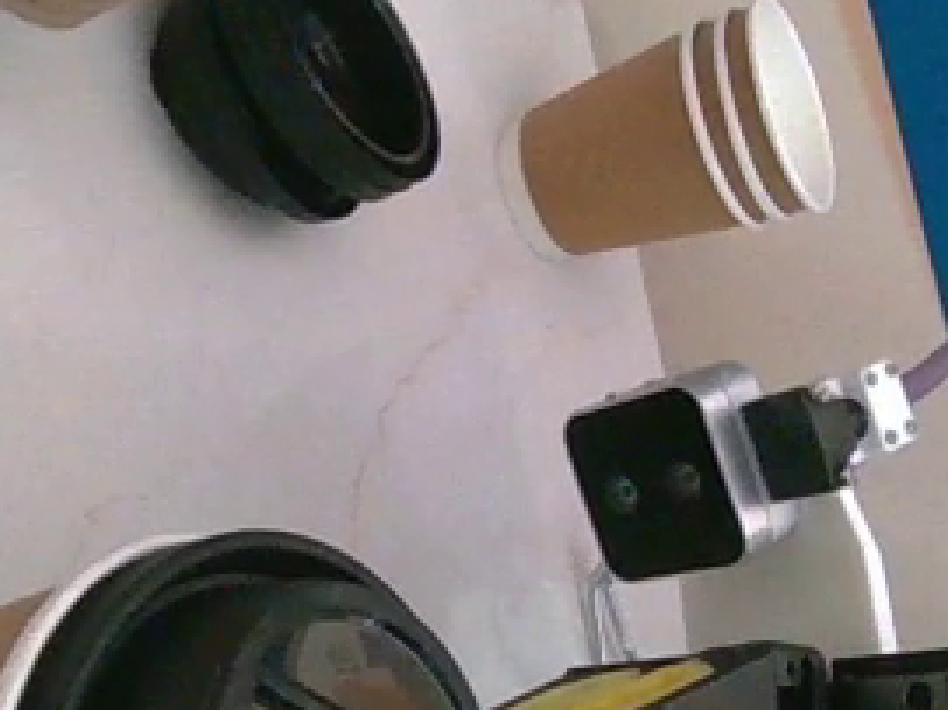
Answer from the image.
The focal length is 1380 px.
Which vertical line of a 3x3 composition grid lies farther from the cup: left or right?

left

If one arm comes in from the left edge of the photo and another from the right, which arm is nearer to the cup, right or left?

right

